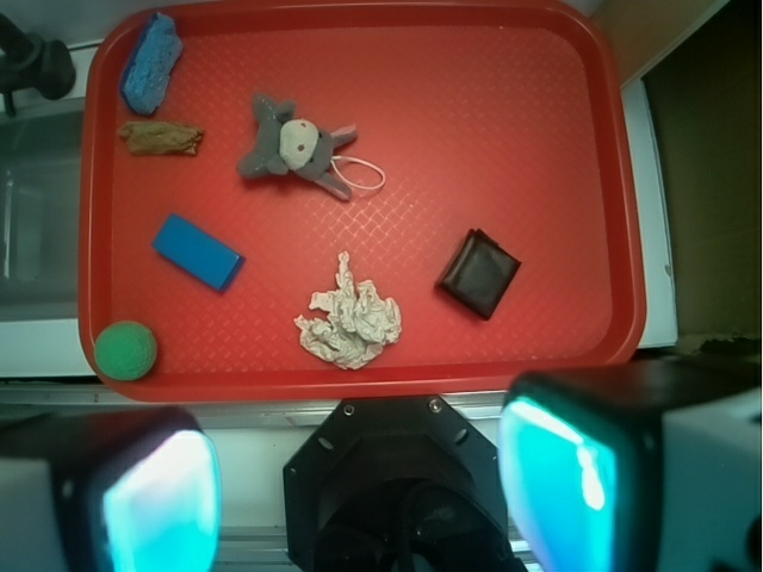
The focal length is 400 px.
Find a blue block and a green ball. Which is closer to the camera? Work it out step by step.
Blue block: at (198, 250), depth ≈ 27.9 cm
Green ball: at (125, 350), depth ≈ 25.3 cm
Depths: 25.3 < 27.9
Closer to the camera: green ball
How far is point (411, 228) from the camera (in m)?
0.290
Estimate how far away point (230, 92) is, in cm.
29.6
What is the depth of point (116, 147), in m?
0.292
